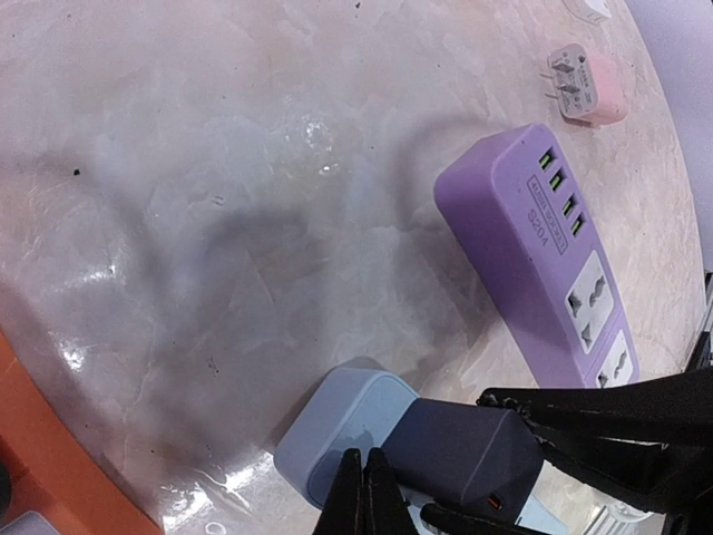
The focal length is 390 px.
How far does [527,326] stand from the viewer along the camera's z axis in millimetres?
154

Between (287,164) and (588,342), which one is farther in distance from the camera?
(588,342)

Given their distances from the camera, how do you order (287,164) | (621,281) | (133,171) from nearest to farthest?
(133,171)
(287,164)
(621,281)

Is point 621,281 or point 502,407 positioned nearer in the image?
point 502,407

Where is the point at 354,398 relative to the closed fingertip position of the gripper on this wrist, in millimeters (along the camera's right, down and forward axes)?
(-2, -16, 7)

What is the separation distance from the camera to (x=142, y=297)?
0.331ft

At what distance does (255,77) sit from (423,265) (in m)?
0.089

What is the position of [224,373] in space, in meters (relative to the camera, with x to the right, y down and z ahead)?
(-0.040, 0.032, 0.112)

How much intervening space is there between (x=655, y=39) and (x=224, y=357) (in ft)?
1.613

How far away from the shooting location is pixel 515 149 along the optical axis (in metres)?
0.126

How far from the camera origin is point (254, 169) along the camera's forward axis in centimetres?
11.6

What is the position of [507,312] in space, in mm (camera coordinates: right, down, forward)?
(63, 19, 158)

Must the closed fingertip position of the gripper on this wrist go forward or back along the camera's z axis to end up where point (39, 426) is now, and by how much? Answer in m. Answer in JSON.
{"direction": "back", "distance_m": 0.020}

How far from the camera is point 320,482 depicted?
3.63 inches

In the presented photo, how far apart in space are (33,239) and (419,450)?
121mm

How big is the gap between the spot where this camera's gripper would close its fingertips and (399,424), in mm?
16

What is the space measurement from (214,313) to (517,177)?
0.108 m

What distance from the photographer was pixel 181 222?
106 mm

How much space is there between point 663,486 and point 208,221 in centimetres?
15.1

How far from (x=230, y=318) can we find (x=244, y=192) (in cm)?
3.8

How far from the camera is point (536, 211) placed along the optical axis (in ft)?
0.429

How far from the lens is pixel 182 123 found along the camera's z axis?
0.106 meters

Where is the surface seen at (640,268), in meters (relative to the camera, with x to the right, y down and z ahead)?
(0.208, 0.000, 0.239)

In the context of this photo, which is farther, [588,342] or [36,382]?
[588,342]

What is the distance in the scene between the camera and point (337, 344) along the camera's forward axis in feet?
0.423

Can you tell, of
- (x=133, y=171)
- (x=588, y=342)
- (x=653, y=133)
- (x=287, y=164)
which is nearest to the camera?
(x=133, y=171)

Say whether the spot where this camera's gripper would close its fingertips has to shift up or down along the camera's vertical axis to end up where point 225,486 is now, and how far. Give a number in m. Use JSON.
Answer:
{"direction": "down", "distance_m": 0.020}
